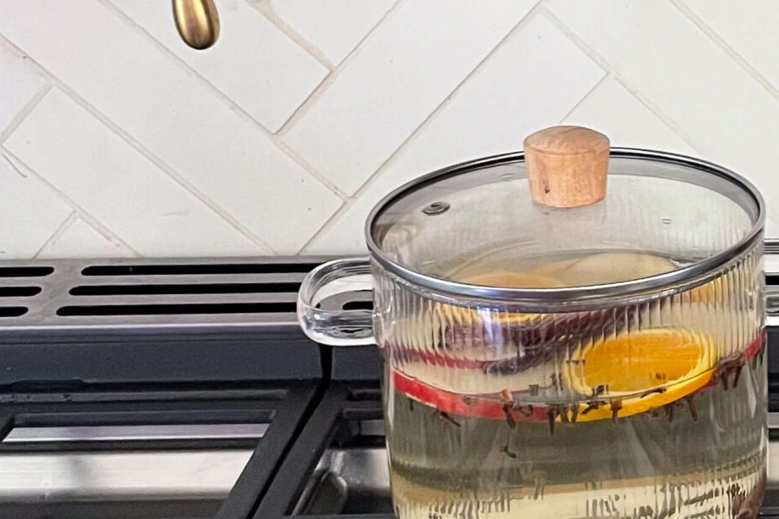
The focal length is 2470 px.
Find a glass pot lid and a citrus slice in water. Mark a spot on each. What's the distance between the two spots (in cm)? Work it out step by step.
Glass pot lid: at (567, 226), depth ≈ 102.8 cm
Citrus slice in water: at (643, 371), depth ≈ 95.4 cm
Offset across the image ≈ 6.0 cm
Depth offset = 102.8 - 95.4 = 7.4 cm
Total distance = sqrt(offset across the image^2 + depth offset^2) = sqrt(6.0^2 + 7.4^2) = 9.5 cm
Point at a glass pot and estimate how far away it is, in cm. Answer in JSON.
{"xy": [571, 362], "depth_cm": 94.9}
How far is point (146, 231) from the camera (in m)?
1.324
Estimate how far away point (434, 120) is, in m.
1.296
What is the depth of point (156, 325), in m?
1.242
